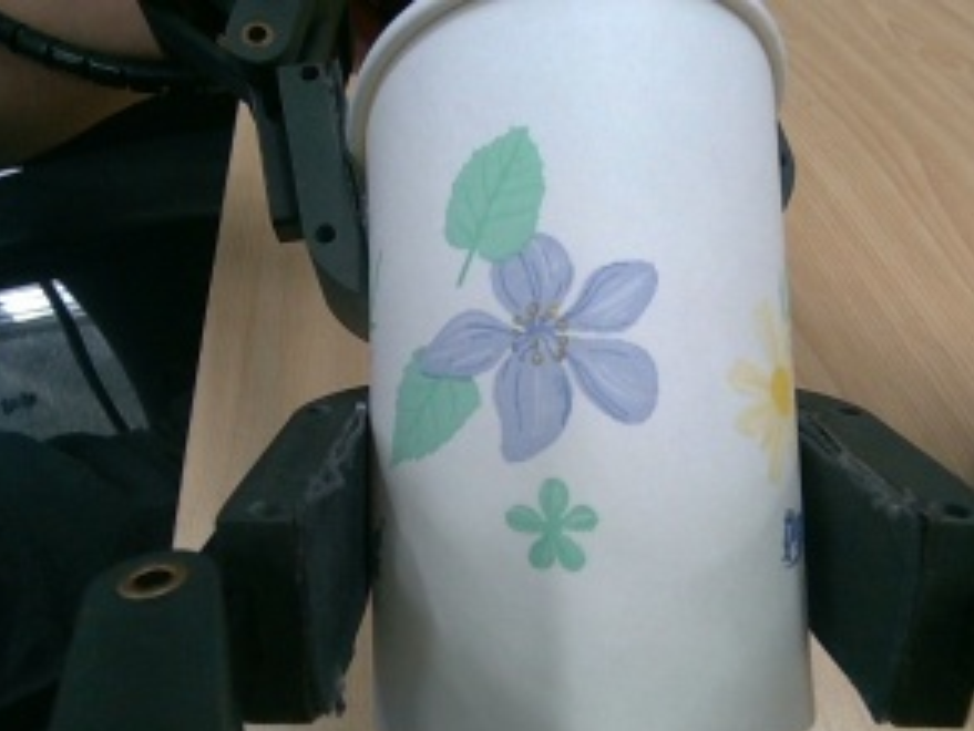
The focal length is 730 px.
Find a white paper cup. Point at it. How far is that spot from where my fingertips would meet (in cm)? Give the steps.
Where the fingertips would meet: at (567, 440), depth ≈ 11.2 cm
White paper cup: at (593, 583), depth ≈ 6.9 cm
Ahead = object depth − fingertip depth = 6.9 − 11.2 = -4.3 cm
Right of the fingertips ≈ -0.1 cm
Down from the fingertips ≈ 1.1 cm
Total distance = √(ahead² + right² + down²) = √((-4.3)² + (-0.1)² + 1.1²) = 4.4 cm
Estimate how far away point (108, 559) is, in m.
0.272
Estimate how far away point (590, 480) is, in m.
0.071
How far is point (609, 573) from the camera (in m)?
0.069
